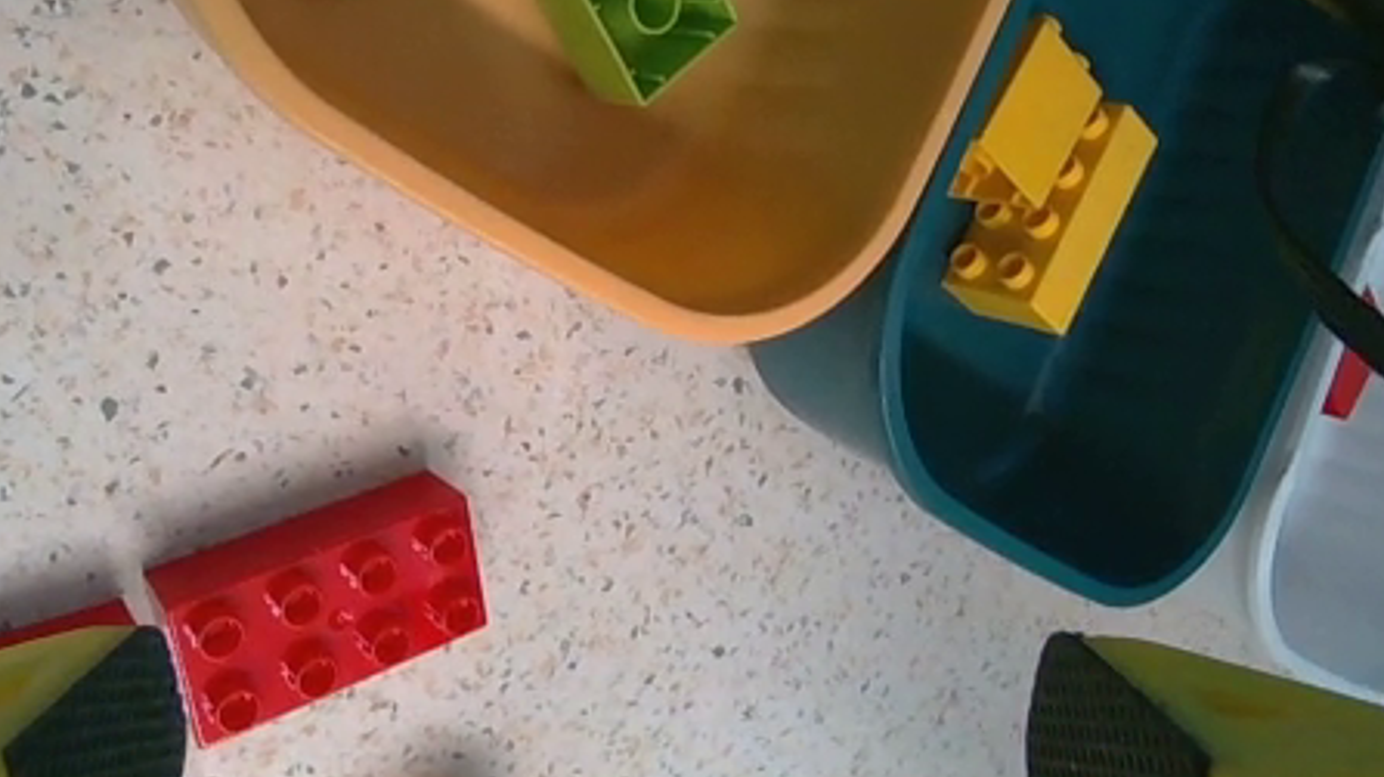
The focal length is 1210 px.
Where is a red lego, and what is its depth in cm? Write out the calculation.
Pixel: (301, 608)
Endpoints: (294, 517), (354, 683)
Apparent size = sqrt((354 - 294)**2 + (683 - 517)**2) = 177 px
Real size ~ 3.6 cm
Distance = focal length * real size / apparent size = 1210 * 3.6 / 177 = 24.6 cm
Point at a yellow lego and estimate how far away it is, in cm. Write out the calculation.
Pixel: (1026, 261)
Endpoints: (997, 316), (1101, 108)
Apparent size = sqrt((1101 - 997)**2 + (316 - 108)**2) = 233 px
Real size ~ 6.3 cm
Distance = focal length * real size / apparent size = 1210 * 6.3 / 233 = 32.7 cm
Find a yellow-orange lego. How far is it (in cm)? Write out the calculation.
Pixel: (1017, 153)
Endpoints: (994, 199), (1072, 52)
Apparent size = sqrt((1072 - 994)**2 + (199 - 52)**2) = 166 px
Real size ~ 4.3 cm
Distance = focal length * real size / apparent size = 1210 * 4.3 / 166 = 31.3 cm
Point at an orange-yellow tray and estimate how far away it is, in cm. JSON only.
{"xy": [722, 208], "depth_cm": 27.7}
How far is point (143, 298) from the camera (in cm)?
23.0
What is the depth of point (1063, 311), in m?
0.329
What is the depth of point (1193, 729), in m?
0.072
